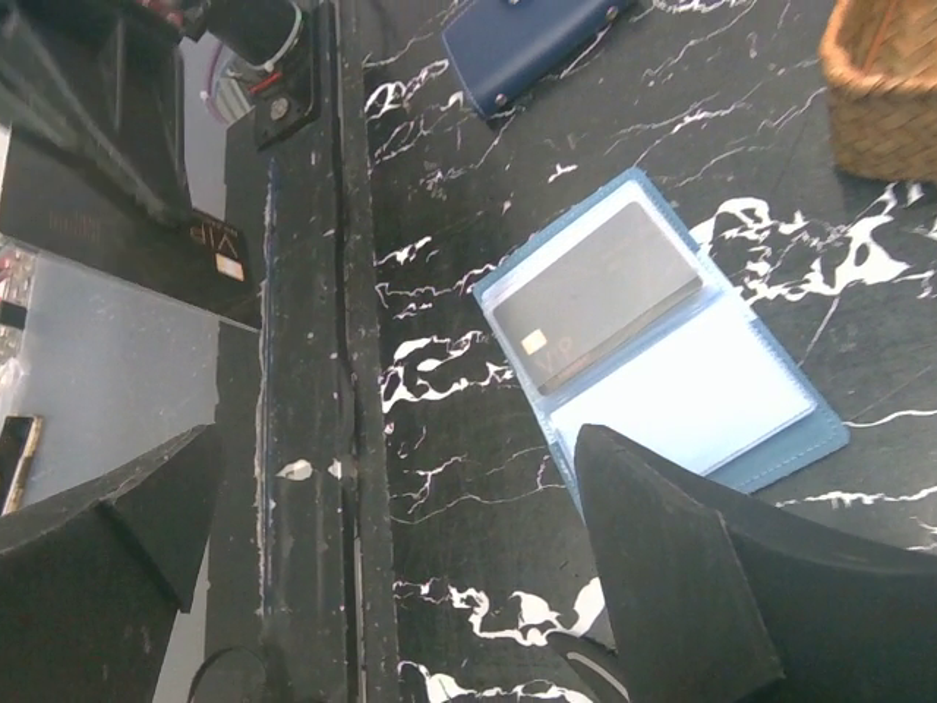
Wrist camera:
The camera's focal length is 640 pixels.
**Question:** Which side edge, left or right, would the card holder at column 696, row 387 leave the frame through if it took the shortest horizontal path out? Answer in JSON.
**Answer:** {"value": "right"}

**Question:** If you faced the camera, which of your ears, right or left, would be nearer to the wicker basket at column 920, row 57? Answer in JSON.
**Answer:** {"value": "left"}

